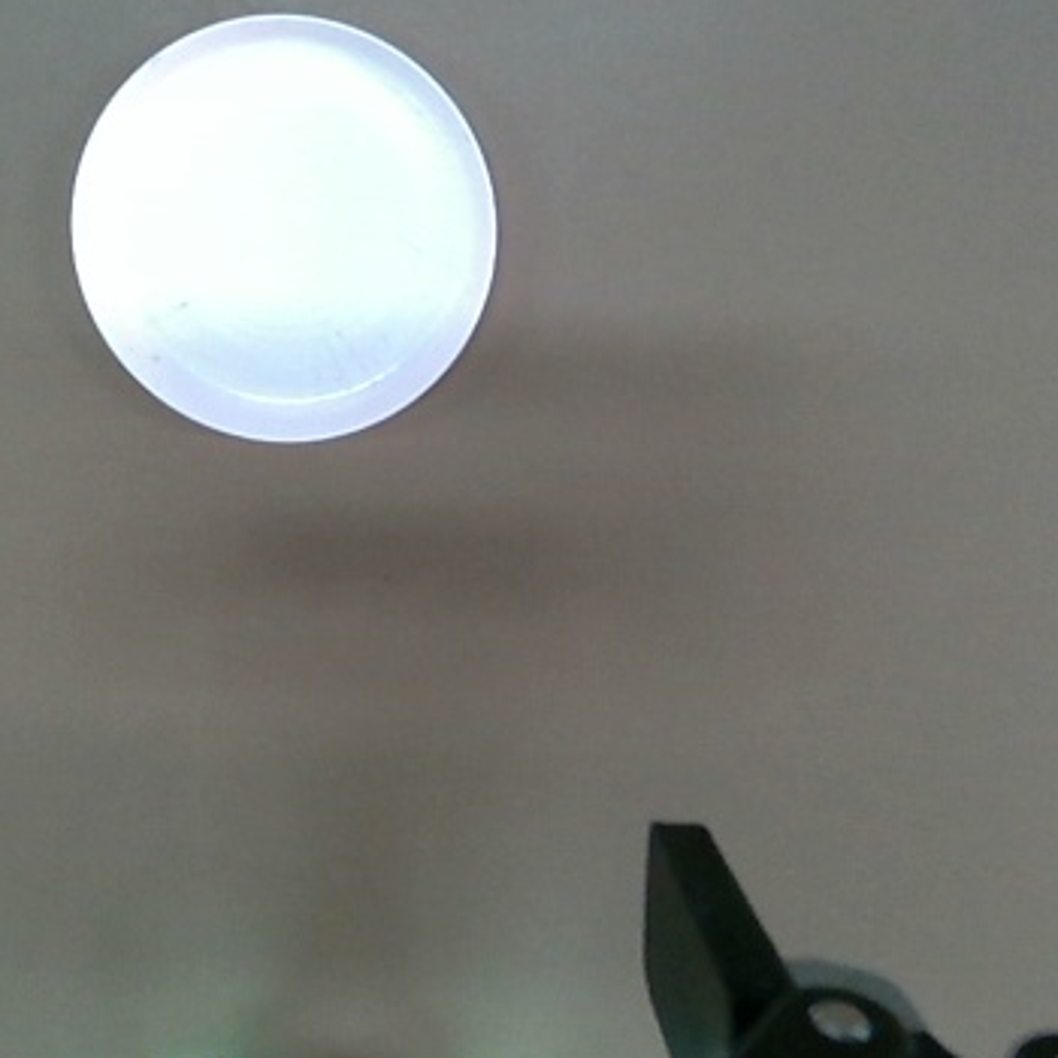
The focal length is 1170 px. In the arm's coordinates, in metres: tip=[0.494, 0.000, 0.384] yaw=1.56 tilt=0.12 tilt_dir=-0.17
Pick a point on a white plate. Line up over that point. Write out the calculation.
White plate: pixel (285, 222)
Where the gripper would land: (373, 362)
Gap right in the picture ≈ -0.038 m
Gap up in the picture ≈ 0.064 m
Picture right, in the arm's axes = (cos(yaw), sin(yaw)) = (cos(1.56), sin(1.56)) = (0.011, 1.000)
Picture up, in the arm's axes = (-sin(yaw), cos(yaw)) = (-1.000, 0.011)
Move = gap right × picture right + gap up × picture up = -0.038 × (0.011, 1.000) + 0.064 × (-1.000, 0.011) = (-0.064, -0.037) m
Target = tip + move = (0.494, 0.000) + (-0.064, -0.037) = (0.430, -0.037) m
Length of the move = √((-0.064)² + (-0.037)²) = 0.074 m
Lined up to begin with (within 0.02 m)? 0.074 ≥ 0.02, so no
